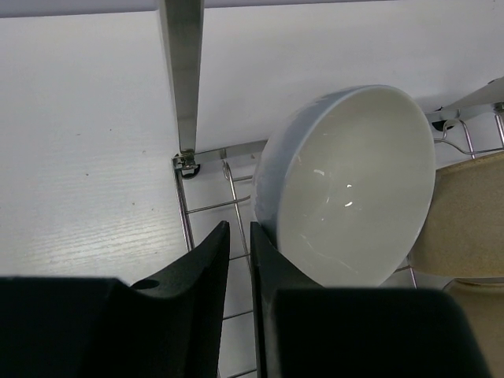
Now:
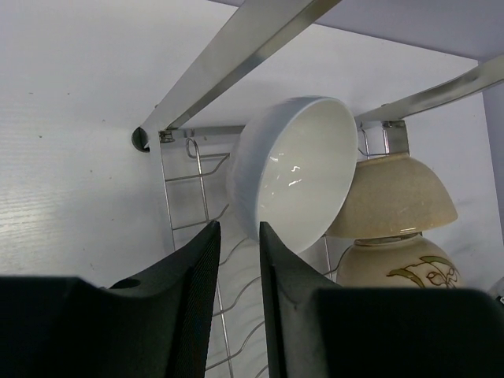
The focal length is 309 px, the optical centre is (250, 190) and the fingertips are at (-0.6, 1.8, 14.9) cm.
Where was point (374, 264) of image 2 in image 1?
[485, 316]
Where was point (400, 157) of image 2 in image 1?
out of view
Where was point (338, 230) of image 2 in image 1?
[424, 263]
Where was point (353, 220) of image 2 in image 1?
[442, 250]
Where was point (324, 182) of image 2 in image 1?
[391, 199]
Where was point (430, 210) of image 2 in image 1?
out of view
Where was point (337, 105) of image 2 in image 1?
[389, 95]
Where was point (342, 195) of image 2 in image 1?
[421, 215]
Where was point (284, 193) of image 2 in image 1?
[338, 217]
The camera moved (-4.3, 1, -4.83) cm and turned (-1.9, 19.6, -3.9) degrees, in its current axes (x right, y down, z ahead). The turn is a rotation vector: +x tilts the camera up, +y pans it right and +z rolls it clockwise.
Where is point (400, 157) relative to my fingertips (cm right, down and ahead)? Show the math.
Match in image 1: out of view, so can't triangulate
Depth by eye ~ 27.1 cm
Right of the camera = (x - centre x) * depth / focal length = (400 - 250) * 27.1 / 309 = 13.2 cm
Down from the camera = (y - centre y) * depth / focal length = (157 - 190) * 27.1 / 309 = -2.9 cm
Offset = (right, down, depth) - fingertips = (13.2, -2.9, 27.1) - (-0.6, 1.8, 14.9) = (13.8, -4.7, 12.2) cm
Between the fingers? no
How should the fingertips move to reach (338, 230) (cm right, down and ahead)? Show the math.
Match in image 1: (424, 263)
Lens distortion: small
Without the rotation = (424, 263) rotated by (1.9, -19.6, 3.9) degrees = (298, 251)
Disparity in x = 298 - 338 = -40 px
Pixels from centre = 298 - 250 = 48 px
Depth = (focal length * move right - pixels from centre * move ahead) / disparity = (309 * (-4.3) - 48 * (-4.83)) / (-40) = (-1328.7 - (-231.84)) / (-40) = -1096.86 / (-40) = 27.4 cm
Right of the camera = (x - centre x) * depth / focal length = (338 - 250) * 27.4 / 309 = 7.8 cm
Down from the camera = (y - centre y) * depth / focal length = (230 - 190) * 27.4 / 309 = 3.5 cm
Offset = (right, down, depth) - fingertips = (7.8, 3.5, 27.4) - (-0.6, 1.8, 14.9) = (8.4, 1.7, 12.5) cm
Between the fingers? no
